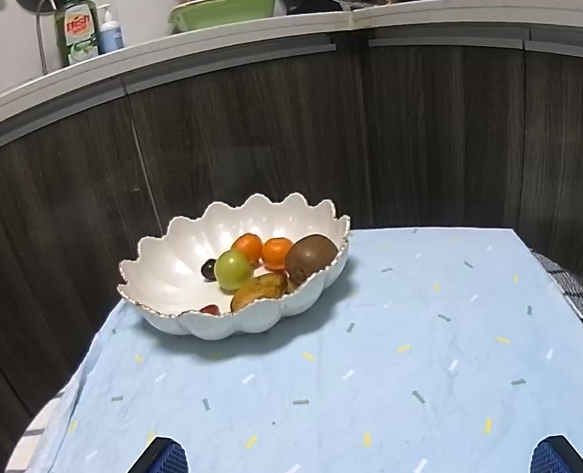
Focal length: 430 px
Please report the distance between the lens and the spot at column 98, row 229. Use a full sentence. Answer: From the viewpoint of this photo, the spot at column 98, row 229 is 68.1cm away.
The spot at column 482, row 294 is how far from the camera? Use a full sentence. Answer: The camera is separated from the spot at column 482, row 294 by 43.8cm.
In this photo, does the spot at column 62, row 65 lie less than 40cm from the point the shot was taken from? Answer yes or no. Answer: no
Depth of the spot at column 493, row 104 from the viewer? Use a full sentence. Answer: Along the camera's viewing axis, the spot at column 493, row 104 is 55.6cm out.
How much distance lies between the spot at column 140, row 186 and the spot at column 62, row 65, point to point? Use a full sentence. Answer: Going straight from the spot at column 140, row 186 to the spot at column 62, row 65 covers 56.6cm.
